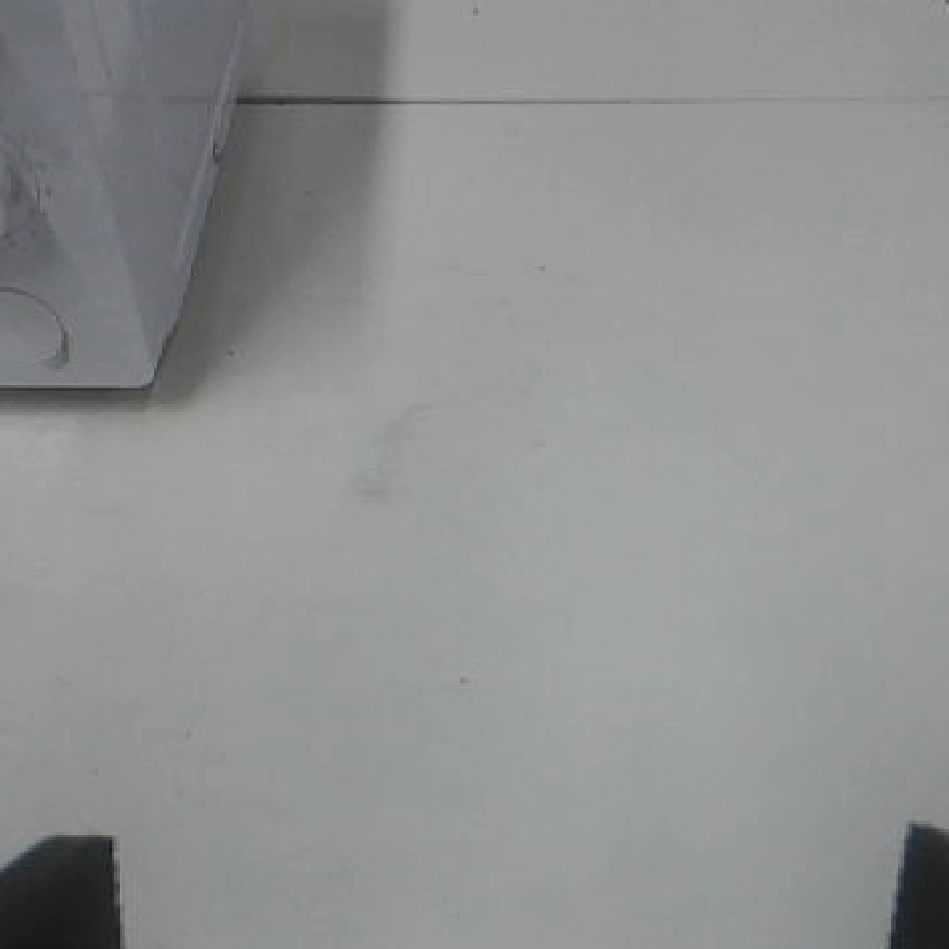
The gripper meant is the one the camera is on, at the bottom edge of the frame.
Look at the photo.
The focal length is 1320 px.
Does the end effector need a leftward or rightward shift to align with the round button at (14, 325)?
left
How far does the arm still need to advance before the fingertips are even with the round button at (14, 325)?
around 0.400 meters
